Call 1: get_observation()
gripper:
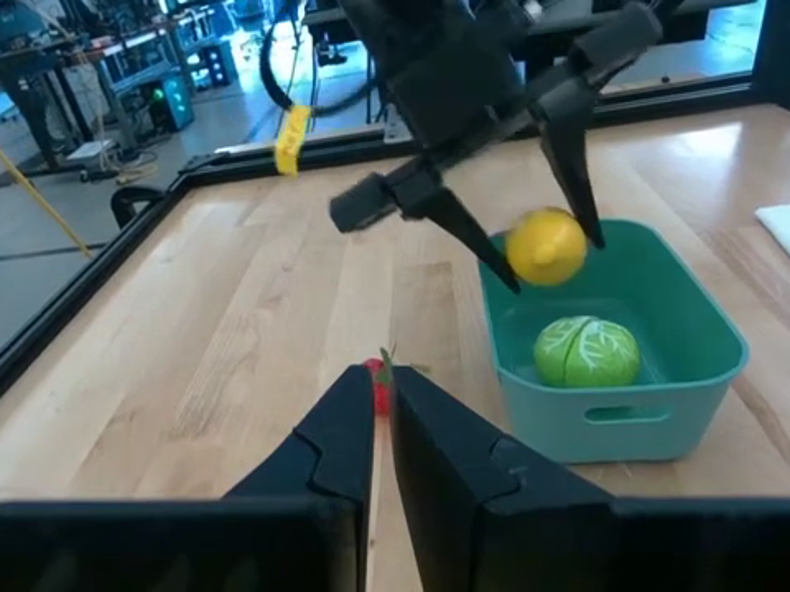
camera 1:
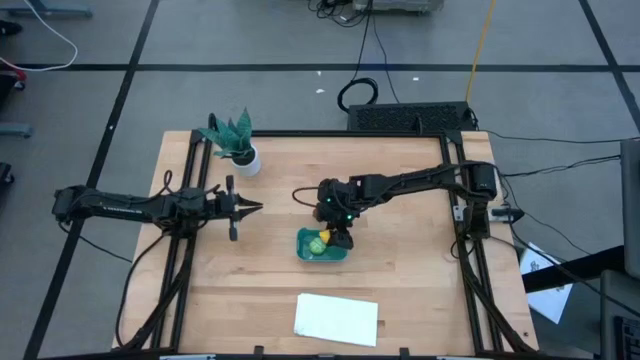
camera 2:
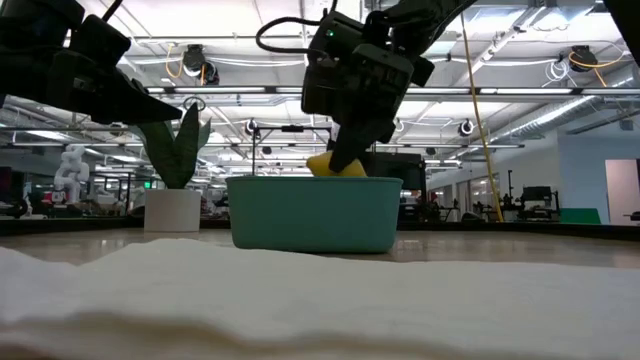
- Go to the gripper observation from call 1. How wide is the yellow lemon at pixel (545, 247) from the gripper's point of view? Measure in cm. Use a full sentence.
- From the image, the width of the yellow lemon at pixel (545, 247) is estimated at 4.0 cm.
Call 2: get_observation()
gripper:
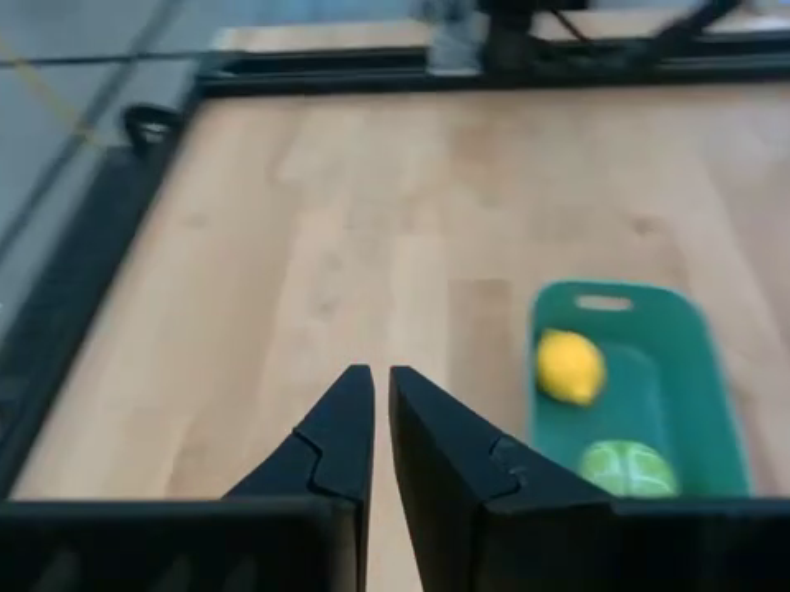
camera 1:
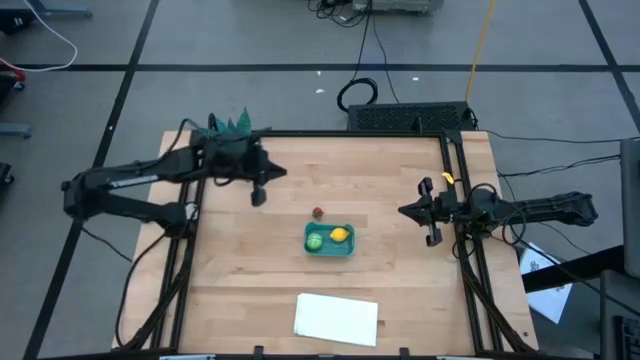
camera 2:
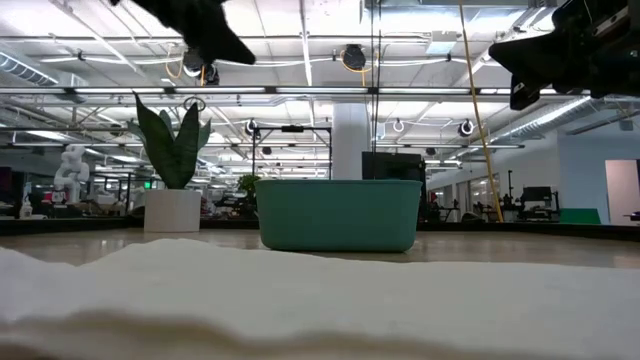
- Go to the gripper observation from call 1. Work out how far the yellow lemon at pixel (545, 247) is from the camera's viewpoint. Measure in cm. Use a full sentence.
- Measured from the camera, the yellow lemon at pixel (545, 247) is 26.7 cm away.
